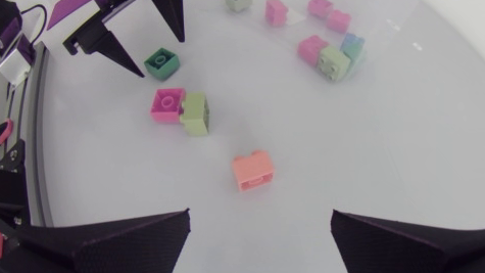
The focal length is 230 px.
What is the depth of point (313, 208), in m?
0.20
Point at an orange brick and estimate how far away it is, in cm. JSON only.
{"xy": [253, 173], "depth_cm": 19.2}
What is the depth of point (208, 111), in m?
0.24
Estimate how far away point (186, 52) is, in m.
0.28
